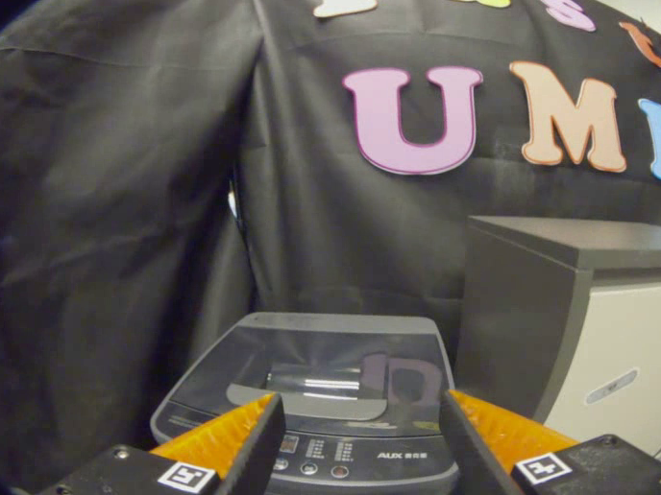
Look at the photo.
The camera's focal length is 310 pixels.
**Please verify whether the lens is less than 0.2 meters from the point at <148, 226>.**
no

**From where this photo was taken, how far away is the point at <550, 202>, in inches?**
About 22.5 inches.

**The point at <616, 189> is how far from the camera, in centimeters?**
The camera is 51.1 centimeters from the point at <616, 189>.

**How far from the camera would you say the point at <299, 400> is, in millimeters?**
Looks like 328 millimeters.

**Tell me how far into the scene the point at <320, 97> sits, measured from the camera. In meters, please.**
Looks like 0.662 meters.

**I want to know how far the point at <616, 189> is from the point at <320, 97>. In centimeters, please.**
It's about 75.7 centimeters.

